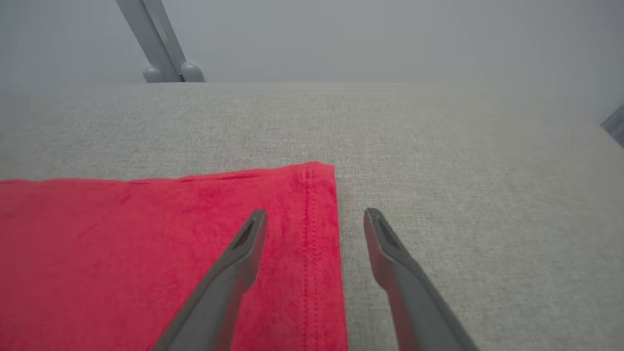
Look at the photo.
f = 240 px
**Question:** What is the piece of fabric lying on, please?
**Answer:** A grey surface

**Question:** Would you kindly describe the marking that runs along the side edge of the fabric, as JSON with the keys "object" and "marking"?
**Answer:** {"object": "fabric", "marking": "stitched seam"}

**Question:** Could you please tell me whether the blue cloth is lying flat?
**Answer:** The cloth in view is red, not blue, and it is lying flat.

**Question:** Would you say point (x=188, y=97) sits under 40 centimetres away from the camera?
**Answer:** Yes

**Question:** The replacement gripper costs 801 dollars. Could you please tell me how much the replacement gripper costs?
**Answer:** 801 dollars

